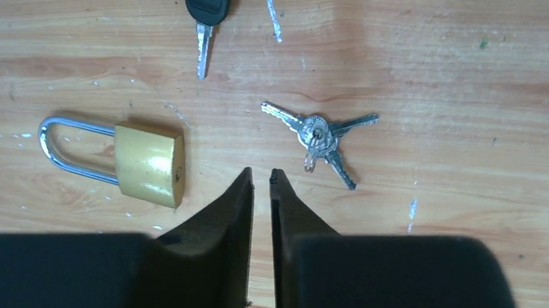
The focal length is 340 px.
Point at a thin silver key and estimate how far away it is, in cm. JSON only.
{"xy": [204, 30], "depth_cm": 19.5}
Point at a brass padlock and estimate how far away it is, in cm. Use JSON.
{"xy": [148, 178], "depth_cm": 23.3}
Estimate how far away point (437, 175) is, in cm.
20.3
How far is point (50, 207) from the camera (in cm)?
29.3
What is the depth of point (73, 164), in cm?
26.7
